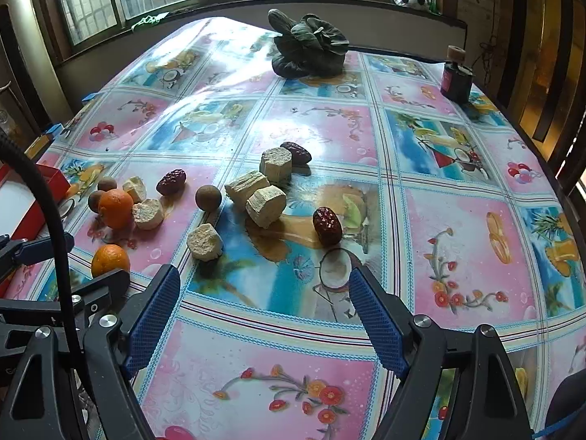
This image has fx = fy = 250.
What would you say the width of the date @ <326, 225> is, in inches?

0.7 inches.

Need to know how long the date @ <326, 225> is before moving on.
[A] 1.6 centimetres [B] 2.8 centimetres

[B] 2.8 centimetres

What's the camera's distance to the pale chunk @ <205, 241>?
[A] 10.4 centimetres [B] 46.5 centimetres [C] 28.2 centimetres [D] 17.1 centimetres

[D] 17.1 centimetres

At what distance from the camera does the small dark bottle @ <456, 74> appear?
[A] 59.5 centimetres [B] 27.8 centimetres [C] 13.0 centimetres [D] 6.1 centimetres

[B] 27.8 centimetres

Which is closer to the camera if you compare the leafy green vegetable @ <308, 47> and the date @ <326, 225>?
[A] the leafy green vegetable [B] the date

[B] the date

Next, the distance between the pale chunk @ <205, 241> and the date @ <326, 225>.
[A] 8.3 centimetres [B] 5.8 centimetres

[A] 8.3 centimetres

